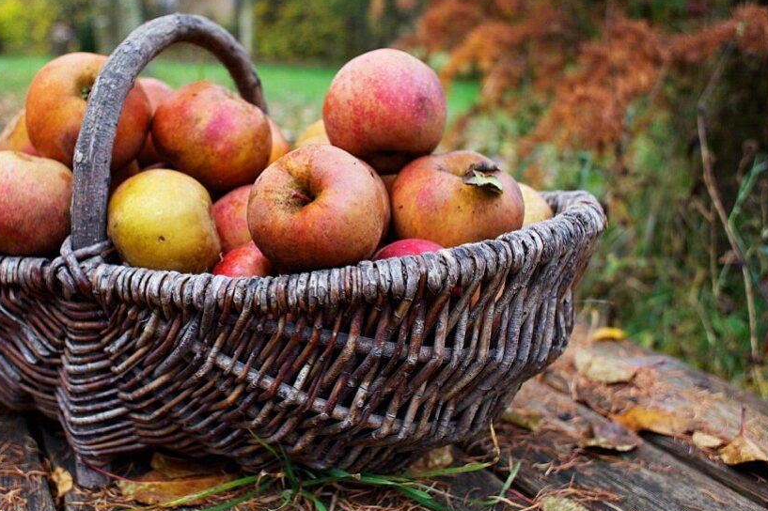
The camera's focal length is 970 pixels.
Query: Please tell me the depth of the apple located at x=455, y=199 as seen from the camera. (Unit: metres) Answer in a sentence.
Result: The apple located at x=455, y=199 sits 0.56 meters from the camera.
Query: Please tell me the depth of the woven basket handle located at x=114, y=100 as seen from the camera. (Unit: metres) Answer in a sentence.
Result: The woven basket handle located at x=114, y=100 sits 0.55 meters from the camera.
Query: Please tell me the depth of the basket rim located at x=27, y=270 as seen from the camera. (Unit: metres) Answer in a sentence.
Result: The basket rim located at x=27, y=270 sits 0.53 meters from the camera.
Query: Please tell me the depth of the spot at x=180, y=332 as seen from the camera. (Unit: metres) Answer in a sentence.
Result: The spot at x=180, y=332 sits 0.51 meters from the camera.
